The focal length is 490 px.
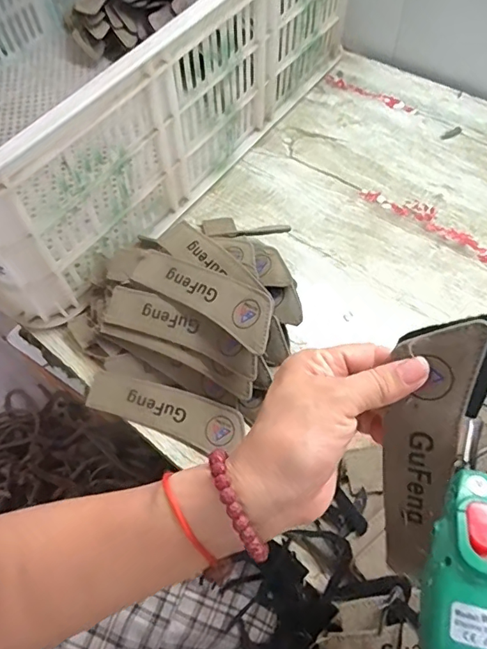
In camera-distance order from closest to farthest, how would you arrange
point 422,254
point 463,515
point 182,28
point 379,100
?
point 463,515 < point 182,28 < point 422,254 < point 379,100

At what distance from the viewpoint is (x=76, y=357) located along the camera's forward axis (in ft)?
1.57

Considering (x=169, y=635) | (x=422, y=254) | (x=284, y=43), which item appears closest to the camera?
(x=169, y=635)

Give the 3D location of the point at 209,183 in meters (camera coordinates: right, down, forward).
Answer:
(-0.042, -0.170, 0.591)

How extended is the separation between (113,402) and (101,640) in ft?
0.61

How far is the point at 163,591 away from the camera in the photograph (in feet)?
1.22

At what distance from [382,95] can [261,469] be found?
61.6 cm

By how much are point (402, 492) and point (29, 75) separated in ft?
2.69

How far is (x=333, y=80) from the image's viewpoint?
2.309ft

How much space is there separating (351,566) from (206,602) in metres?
0.12

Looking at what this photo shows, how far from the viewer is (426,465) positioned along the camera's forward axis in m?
0.28

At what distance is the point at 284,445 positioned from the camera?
0.23 metres

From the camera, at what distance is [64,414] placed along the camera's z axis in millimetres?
1038

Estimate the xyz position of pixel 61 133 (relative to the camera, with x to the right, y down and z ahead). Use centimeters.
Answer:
(-13.6, -14.2, 36.1)

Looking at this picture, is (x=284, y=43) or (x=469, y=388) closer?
(x=469, y=388)

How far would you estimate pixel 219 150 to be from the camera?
23.03 inches

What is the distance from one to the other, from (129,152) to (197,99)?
106 mm

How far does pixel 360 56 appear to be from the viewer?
0.73 metres

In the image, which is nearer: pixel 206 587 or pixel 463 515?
pixel 463 515

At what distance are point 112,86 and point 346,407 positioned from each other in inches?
11.92

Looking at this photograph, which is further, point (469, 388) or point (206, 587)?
point (206, 587)

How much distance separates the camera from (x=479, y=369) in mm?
256

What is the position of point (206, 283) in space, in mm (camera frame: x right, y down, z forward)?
(-34, -36, 432)
